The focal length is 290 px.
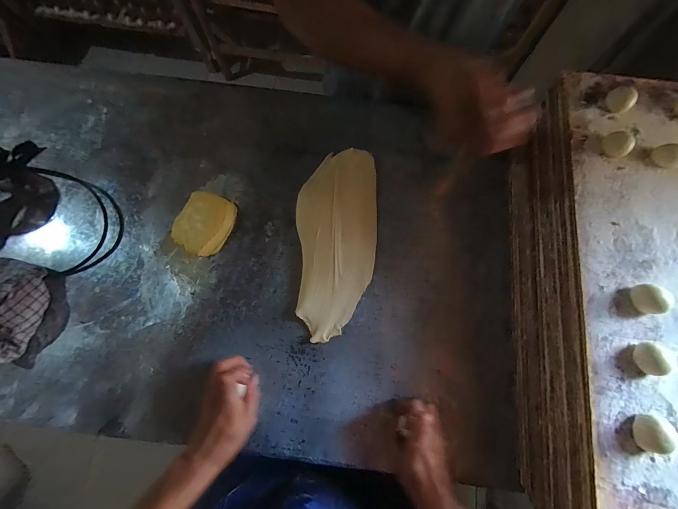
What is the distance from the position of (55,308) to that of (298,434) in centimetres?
44.0

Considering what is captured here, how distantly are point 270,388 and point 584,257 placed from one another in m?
0.459

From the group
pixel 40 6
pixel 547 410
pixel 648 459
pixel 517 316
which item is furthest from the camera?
pixel 40 6

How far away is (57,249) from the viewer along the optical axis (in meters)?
0.512

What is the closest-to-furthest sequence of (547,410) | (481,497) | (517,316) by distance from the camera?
(547,410) < (517,316) < (481,497)

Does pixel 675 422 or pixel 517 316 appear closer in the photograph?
pixel 675 422

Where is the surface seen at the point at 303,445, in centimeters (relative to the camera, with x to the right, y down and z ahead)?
(-5.2, 27.7, 41.3)

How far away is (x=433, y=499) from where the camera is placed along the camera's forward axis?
1.139 feet

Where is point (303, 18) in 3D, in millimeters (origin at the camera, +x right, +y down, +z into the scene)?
(-49, -327, 397)

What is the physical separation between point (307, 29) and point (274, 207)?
0.877 feet

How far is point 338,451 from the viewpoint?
16.20 inches

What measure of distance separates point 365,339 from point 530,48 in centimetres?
167.6

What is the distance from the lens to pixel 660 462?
11.58 inches

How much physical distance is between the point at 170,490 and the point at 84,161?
1.845 feet

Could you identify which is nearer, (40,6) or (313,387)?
(313,387)

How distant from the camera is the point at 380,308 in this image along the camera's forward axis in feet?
1.515

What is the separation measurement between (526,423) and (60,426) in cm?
67.3

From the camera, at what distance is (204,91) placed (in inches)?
22.88

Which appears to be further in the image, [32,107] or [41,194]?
[32,107]

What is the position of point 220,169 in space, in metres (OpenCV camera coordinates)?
(-0.221, -0.160, 0.535)

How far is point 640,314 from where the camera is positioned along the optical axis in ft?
1.091

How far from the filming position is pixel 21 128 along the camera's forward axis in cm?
55.2

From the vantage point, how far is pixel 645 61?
824mm
